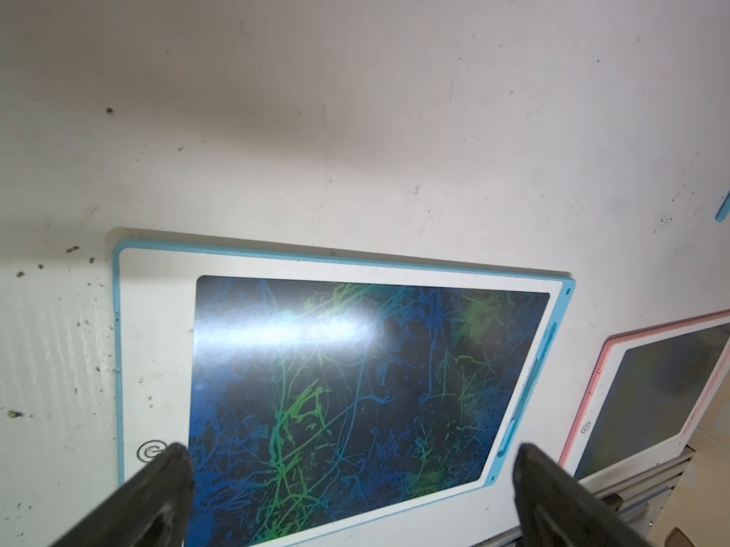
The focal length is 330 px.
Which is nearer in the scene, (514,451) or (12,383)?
(12,383)

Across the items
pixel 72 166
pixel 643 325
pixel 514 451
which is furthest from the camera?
pixel 643 325

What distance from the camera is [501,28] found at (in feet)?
0.541

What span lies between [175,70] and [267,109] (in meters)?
0.034

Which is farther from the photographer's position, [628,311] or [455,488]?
[628,311]

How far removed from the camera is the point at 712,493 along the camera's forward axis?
0.547 meters

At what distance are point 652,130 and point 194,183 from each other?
11.77 inches

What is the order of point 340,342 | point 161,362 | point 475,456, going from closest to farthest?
point 161,362
point 340,342
point 475,456

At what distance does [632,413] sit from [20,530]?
0.530m

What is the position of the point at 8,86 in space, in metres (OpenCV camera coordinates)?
(-0.112, -0.055, 0.099)

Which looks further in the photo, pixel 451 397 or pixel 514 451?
pixel 514 451

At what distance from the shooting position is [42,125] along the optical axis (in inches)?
4.13

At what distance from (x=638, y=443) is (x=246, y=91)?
567mm

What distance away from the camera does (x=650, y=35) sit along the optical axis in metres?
0.209

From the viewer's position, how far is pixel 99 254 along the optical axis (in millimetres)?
123

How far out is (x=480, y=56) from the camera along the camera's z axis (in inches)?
6.49

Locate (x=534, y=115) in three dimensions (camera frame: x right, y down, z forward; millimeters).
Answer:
(96, -84, 191)

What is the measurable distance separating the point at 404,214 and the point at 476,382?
5.56 inches

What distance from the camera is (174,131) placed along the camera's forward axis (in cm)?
12.1

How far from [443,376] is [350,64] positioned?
18.4 cm

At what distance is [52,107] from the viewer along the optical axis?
0.343ft

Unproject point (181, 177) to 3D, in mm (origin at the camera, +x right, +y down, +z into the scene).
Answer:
(-73, -35, 127)

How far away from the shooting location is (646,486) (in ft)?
1.696
